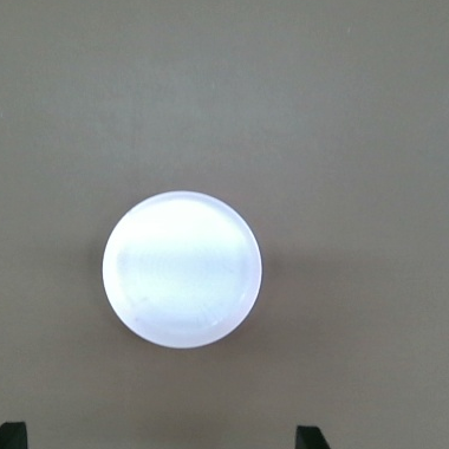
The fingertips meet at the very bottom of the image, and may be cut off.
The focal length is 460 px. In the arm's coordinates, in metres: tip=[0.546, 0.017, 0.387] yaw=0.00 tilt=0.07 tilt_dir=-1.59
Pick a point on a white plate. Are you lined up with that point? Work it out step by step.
White plate: pixel (181, 256)
Spot straight below the gripper: (183, 261)
Error right in the image ≈ -0.002 m
Error up in the image ≈ 0.005 m
Image right, in the arm's axes = (cos(yaw), sin(yaw)) = (cos(0.00), sin(0.00)) = (1.000, 0.000)
Image up, in the arm's axes = (-sin(yaw), cos(yaw)) = (0.000, 1.000)
Move = error right * image right + error up * image up = -0.002 * (1.000, 0.000) + 0.005 * (0.000, 1.000) = (-0.002, 0.005) m
Goal = tip + move = (0.546, 0.017) + (-0.002, 0.005) = (0.544, 0.022) m
Length of the move = sqrt((-0.002)^2 + 0.005^2) = 0.005 m
Lined up (within 0.02 m)? 0.005 < 0.02, so yes
